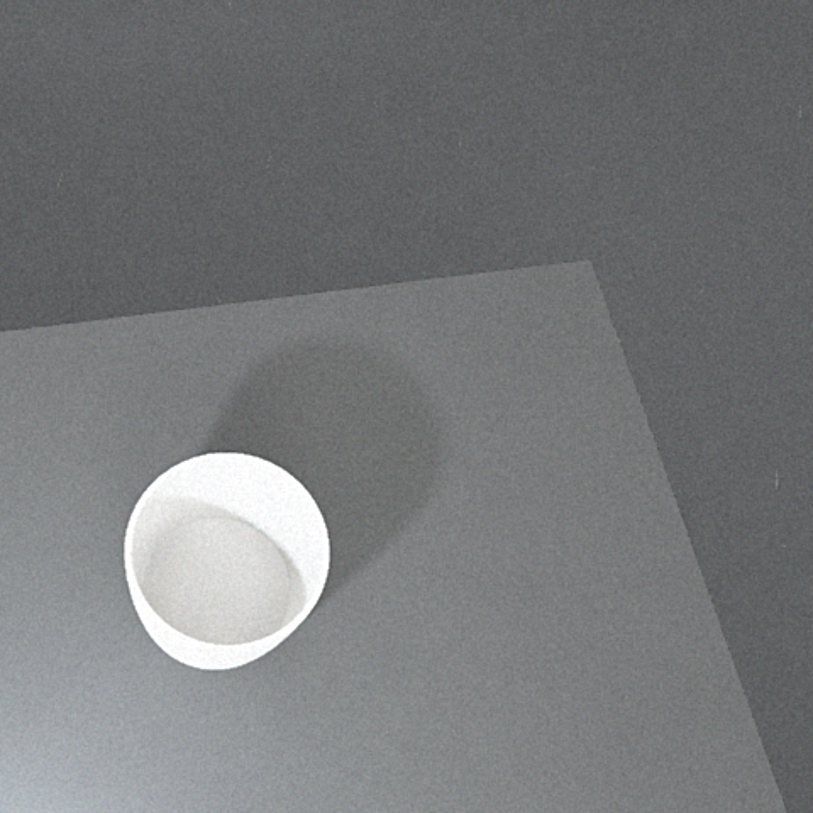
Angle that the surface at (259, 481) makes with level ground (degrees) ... 88
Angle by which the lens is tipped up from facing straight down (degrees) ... 27
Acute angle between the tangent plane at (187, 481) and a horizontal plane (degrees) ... 88
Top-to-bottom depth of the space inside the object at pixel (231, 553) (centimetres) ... 13
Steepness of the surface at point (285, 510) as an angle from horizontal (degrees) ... 87
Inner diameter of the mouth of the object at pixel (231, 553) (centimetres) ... 15
